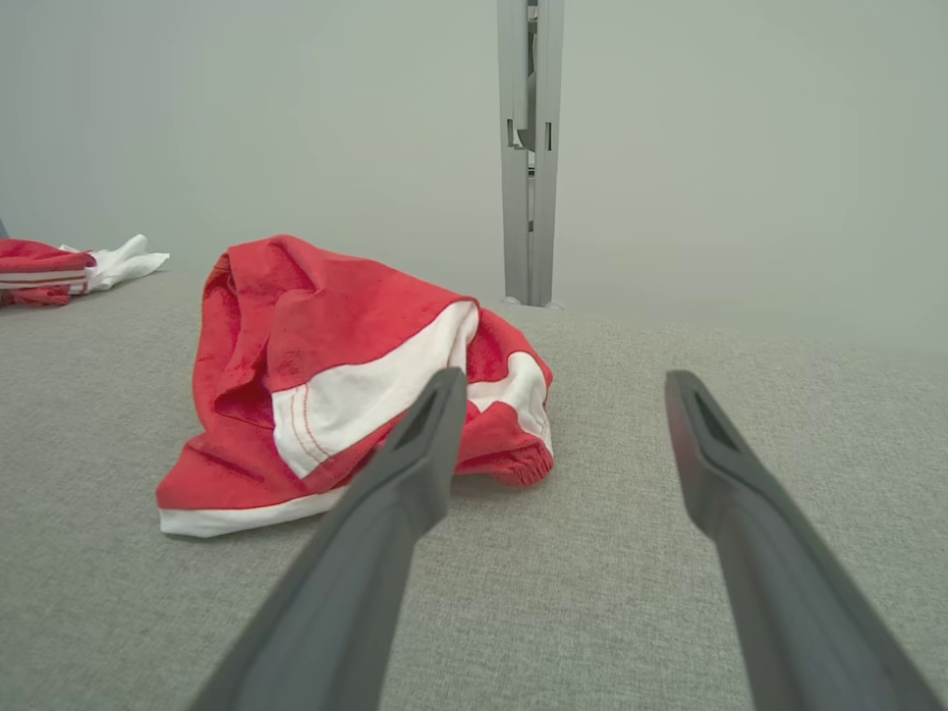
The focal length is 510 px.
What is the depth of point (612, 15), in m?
0.606
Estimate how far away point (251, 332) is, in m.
0.276
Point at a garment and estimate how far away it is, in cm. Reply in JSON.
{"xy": [332, 332], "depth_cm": 23.7}
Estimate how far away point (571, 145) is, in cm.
68.4
